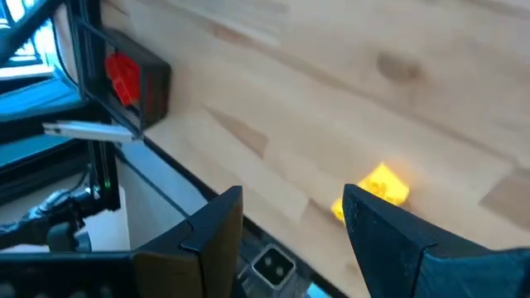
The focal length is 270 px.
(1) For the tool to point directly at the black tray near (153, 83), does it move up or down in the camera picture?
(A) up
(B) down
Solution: A
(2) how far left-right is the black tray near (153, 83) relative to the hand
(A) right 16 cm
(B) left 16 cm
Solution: B
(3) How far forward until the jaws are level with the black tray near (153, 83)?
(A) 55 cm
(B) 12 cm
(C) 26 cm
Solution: C
